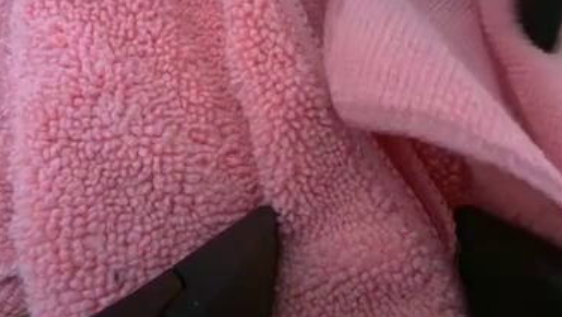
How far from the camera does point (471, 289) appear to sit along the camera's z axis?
0.312ft

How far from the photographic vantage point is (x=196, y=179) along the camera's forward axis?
10.5 centimetres

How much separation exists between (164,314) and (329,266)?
0.04 metres

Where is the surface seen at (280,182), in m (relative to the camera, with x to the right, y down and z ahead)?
(0.000, 0.005, 0.100)

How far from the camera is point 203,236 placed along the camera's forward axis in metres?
0.10

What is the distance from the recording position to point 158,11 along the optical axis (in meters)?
0.11

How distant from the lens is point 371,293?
94 mm

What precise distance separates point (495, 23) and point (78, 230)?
101 millimetres

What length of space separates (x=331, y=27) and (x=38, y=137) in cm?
6.5

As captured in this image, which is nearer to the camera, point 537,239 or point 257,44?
point 537,239

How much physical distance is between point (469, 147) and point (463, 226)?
0.03m

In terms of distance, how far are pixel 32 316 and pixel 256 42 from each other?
69 millimetres

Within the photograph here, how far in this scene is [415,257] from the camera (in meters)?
0.09

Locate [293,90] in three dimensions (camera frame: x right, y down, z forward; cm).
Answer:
(0.3, -1.4, 10.2)

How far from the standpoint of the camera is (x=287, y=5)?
10.7 centimetres

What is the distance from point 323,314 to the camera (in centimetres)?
9.5

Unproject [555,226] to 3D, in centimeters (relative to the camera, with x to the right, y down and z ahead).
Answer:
(4.7, 1.2, 8.1)

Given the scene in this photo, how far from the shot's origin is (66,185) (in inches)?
3.99

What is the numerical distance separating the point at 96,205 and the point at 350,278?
0.05m

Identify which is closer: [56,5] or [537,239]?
[537,239]
